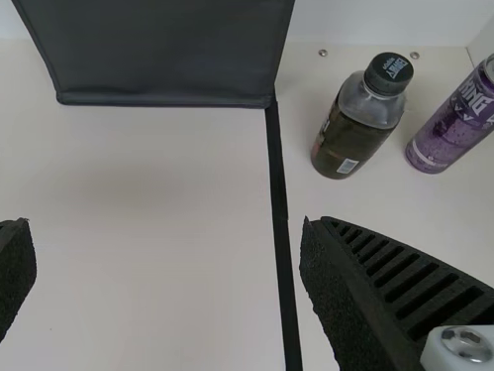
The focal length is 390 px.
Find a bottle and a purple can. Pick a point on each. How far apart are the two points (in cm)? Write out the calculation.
Bottle: pixel (358, 119), depth ≈ 39.0 cm
Purple can: pixel (464, 115), depth ≈ 40.7 cm
Gap across the image ≈ 12.1 cm
Depth gap = 40.7 - 39.0 = 1.7 cm
Distance = √(gap across the image² + depth gap²) = √(12.1² + 1.7²) = 12.2 cm
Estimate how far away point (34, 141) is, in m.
0.515
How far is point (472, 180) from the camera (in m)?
0.503
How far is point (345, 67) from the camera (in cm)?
58.3
